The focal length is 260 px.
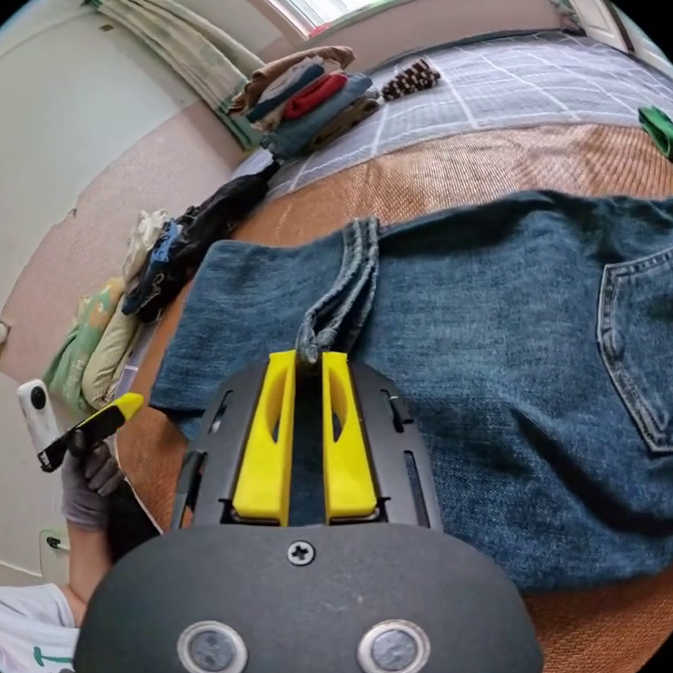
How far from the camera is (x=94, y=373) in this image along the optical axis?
92.3 cm

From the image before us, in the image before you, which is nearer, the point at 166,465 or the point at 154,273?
the point at 166,465

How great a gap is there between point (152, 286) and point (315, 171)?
80.5 centimetres

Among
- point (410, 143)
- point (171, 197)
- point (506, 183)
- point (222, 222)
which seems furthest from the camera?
point (171, 197)

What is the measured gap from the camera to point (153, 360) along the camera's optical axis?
0.80m

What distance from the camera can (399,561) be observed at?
4.1 centimetres

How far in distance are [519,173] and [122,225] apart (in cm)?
225.1

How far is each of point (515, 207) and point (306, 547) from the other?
375 mm

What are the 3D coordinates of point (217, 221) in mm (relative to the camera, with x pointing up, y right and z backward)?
(457, -453, -882)

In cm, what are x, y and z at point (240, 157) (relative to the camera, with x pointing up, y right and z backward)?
(196.4, -100.2, -230.7)

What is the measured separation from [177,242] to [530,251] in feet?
3.78

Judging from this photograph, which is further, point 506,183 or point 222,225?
point 222,225

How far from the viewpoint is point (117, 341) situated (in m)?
1.00

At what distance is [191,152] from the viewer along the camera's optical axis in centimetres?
182.1

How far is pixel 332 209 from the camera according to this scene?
23.12 inches

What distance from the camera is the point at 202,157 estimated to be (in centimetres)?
193.8

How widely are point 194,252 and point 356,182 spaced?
27.48 inches

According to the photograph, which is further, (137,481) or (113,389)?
(113,389)

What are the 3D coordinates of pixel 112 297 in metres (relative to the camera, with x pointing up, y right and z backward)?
(0.244, -1.200, -1.054)

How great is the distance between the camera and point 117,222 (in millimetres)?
1375

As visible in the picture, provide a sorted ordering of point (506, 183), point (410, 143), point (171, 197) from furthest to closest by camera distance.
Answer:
point (171, 197)
point (410, 143)
point (506, 183)

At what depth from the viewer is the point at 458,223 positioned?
0.29 m

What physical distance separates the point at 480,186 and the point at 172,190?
2.33 metres
